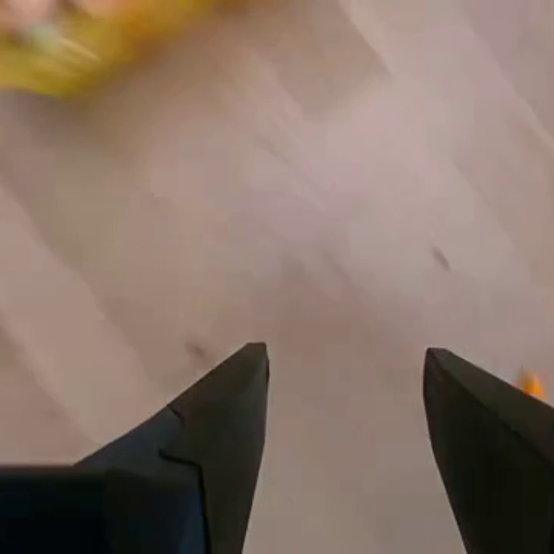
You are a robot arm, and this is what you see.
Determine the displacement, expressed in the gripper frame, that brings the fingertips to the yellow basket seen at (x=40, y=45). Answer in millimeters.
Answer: 134 millimeters left, 78 millimeters up, 160 millimeters forward.
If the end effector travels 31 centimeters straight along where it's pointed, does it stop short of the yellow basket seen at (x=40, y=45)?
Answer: Nope
